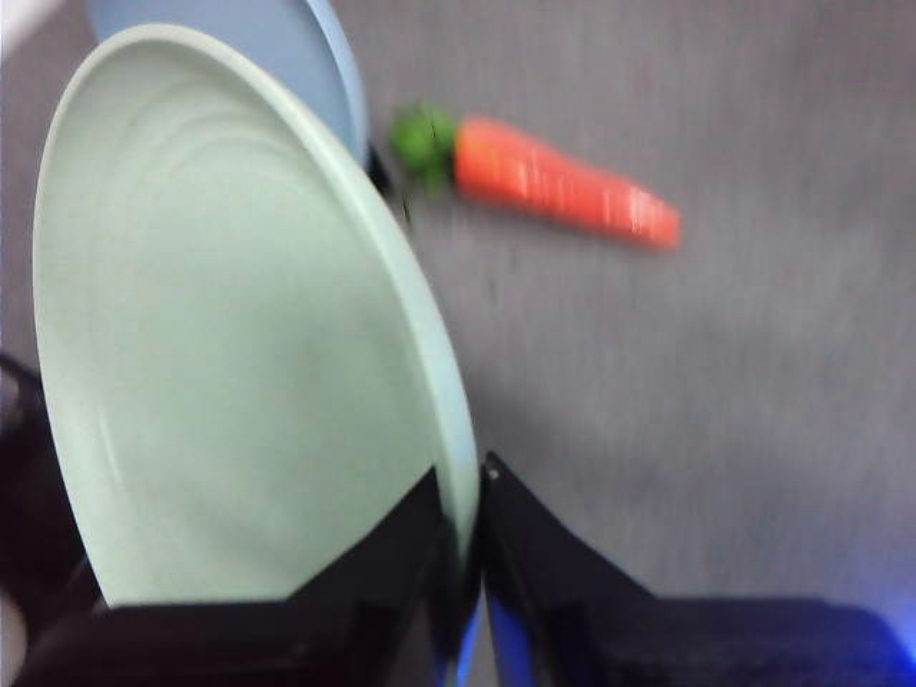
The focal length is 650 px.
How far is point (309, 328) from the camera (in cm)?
14.7
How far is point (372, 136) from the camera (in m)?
0.452
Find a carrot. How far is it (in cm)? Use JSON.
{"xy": [494, 163], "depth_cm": 38.7}
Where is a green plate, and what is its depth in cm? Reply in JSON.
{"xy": [252, 382], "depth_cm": 16.7}
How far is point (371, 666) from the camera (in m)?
0.061
